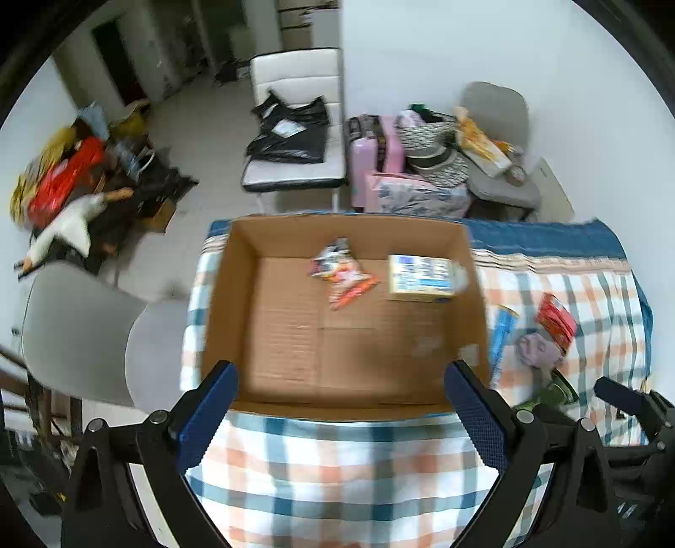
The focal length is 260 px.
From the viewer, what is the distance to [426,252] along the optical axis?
1.317ft

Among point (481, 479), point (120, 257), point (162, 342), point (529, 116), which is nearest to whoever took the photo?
point (481, 479)

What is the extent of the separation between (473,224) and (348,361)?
363 mm

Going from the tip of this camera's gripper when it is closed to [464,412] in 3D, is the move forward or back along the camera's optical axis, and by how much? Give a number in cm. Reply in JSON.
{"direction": "back", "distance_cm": 4.3}

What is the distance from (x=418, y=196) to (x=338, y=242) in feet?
2.635

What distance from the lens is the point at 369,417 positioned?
0.878 ft

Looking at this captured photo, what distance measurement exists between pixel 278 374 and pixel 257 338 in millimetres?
64

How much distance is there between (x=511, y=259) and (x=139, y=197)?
1784 millimetres

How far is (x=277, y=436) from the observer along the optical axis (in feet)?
1.010

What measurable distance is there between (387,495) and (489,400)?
0.318 metres

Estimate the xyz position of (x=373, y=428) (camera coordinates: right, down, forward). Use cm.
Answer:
(4.6, 19.5, 31.3)

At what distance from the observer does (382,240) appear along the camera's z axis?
1.261 feet

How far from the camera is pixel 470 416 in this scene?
0.082 meters

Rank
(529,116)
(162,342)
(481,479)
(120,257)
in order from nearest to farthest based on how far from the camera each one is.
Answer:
(481,479)
(162,342)
(529,116)
(120,257)

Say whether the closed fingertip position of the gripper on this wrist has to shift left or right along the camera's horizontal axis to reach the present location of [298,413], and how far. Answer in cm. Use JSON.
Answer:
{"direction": "left", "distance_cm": 4.9}

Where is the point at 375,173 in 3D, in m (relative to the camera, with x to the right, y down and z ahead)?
(0.148, -0.470, 1.011)

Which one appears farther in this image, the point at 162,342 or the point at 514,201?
the point at 514,201

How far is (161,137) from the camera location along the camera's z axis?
1889mm

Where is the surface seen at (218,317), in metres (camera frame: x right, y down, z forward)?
(-0.156, 0.040, 0.304)

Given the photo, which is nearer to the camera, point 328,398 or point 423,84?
point 328,398

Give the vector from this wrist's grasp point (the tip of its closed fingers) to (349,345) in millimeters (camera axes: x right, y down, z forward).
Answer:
(13, 52, 242)

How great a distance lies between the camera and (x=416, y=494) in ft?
0.877

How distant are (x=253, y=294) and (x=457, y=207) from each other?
3.344 feet

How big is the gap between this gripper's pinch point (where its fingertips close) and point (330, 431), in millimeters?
243

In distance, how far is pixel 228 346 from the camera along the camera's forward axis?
12.76 inches

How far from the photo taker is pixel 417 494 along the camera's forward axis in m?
0.267

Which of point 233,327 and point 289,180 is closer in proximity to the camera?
point 233,327
